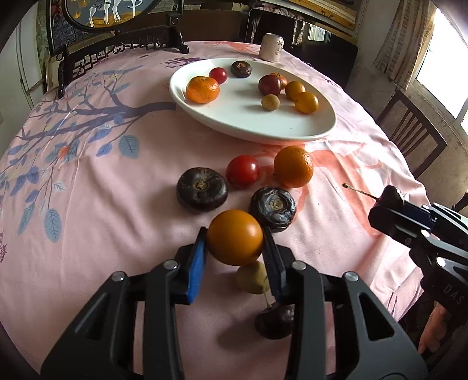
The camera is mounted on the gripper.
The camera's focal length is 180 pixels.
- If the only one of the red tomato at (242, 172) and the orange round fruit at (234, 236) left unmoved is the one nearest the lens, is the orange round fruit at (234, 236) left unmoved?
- Yes.
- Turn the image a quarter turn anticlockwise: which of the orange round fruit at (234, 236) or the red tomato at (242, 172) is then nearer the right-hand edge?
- The orange round fruit.
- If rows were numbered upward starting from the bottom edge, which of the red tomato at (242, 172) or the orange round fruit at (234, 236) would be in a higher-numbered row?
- The red tomato.
